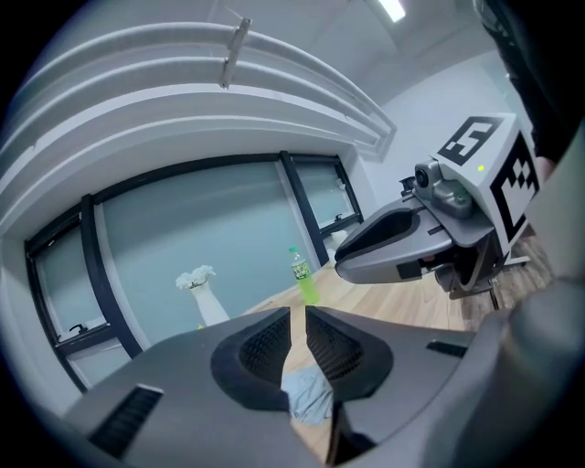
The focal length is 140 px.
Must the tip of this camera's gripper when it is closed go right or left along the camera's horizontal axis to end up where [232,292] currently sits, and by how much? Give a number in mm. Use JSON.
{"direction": "left", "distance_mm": 452}

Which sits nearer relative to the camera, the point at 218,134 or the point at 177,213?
the point at 218,134

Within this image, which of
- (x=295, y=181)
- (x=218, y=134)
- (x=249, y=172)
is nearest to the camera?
(x=218, y=134)

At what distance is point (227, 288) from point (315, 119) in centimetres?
172.2

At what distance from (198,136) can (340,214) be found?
1.54 m

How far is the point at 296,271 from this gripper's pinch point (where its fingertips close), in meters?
0.40

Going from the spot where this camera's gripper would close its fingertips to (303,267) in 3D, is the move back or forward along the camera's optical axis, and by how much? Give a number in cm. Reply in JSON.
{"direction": "forward", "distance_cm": 38.7}

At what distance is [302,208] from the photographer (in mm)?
1259

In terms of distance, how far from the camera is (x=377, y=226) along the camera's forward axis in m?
0.14

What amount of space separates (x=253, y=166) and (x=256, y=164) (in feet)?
0.12

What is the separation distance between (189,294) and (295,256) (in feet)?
2.64

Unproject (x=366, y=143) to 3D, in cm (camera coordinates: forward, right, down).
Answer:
(191.0, 123.0, -156.5)

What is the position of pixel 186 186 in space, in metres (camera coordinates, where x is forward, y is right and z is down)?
(0.827, -0.788, -0.363)

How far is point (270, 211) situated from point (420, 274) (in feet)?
3.77

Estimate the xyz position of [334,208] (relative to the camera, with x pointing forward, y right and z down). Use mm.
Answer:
(1596, 477, -318)

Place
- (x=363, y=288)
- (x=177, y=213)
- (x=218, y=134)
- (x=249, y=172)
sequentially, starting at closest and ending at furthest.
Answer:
1. (x=363, y=288)
2. (x=218, y=134)
3. (x=177, y=213)
4. (x=249, y=172)

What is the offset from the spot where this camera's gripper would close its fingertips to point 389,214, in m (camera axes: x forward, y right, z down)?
(0.020, 0.095, -0.076)

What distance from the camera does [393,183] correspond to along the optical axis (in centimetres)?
197.9

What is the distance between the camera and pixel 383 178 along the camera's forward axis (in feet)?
6.65

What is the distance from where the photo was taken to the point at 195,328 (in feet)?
2.33

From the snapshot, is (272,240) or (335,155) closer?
(272,240)

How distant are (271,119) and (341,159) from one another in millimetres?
1153

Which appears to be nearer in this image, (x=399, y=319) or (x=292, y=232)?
(x=399, y=319)

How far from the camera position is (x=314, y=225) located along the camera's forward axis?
127.4 cm

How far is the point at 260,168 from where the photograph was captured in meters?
1.17

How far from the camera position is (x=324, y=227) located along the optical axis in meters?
1.39

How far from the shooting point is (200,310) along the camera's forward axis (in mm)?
419
